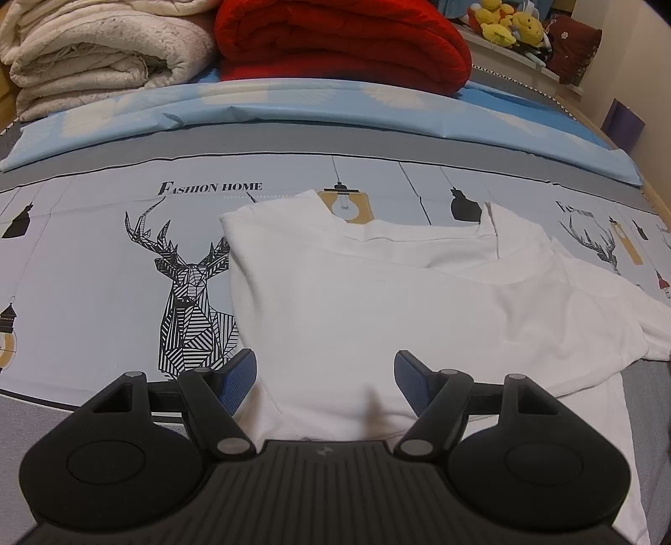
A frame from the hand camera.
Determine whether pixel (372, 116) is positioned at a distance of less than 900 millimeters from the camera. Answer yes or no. Yes
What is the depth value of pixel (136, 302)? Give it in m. 0.241 meters
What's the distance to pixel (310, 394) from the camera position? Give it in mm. 219 millimeters
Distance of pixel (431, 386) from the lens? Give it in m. 0.101 meters
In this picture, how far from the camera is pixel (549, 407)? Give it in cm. 6.9 centimeters
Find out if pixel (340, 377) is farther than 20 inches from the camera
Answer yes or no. No
